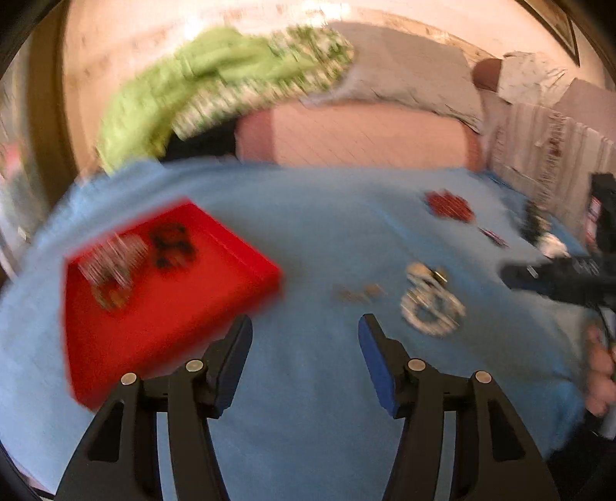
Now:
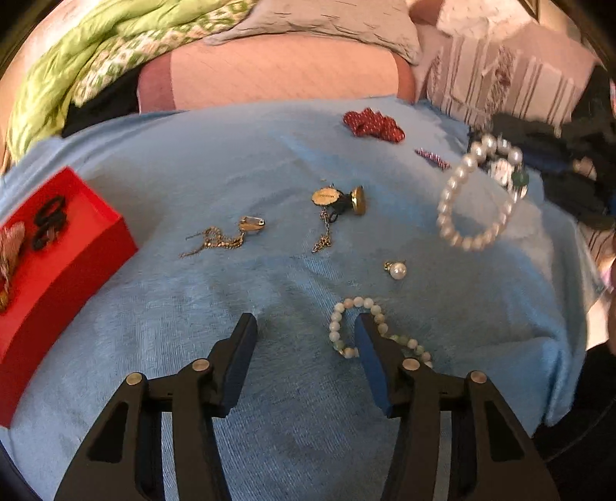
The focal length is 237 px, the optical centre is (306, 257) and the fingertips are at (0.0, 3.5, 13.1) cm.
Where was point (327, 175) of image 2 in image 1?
[416, 251]
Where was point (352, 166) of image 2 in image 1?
[435, 244]
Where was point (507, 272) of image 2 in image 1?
[537, 330]
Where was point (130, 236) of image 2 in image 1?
[278, 283]
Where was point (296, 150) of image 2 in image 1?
[390, 225]
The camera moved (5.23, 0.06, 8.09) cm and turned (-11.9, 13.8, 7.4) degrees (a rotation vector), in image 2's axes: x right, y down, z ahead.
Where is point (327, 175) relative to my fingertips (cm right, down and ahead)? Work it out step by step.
Same point in image 1: (416, 251)
Lens distortion: too large to triangulate
Estimated depth ≈ 23.8 cm
Right of the camera ≈ 2.2 cm
Down from the camera ≈ -8.5 cm
Offset = (right, down, depth) - fingertips = (2.2, -8.5, 23.8) - (0.0, 3.5, 13.1) = (2.2, -12.0, 10.7) cm
Would closing now pinch that exact spot? no
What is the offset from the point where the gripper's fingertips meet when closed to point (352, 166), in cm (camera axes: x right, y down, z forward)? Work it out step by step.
Same point in image 1: (435, 244)
Lens distortion: too large to triangulate
Estimated depth ≈ 25.7 cm
Right of the camera ≈ 5.4 cm
Down from the camera ≈ -10.5 cm
Offset = (right, down, depth) - fingertips = (5.4, -10.5, 25.7) - (0.0, 3.5, 13.1) = (5.4, -14.0, 12.6) cm
Would closing now pinch that exact spot? no
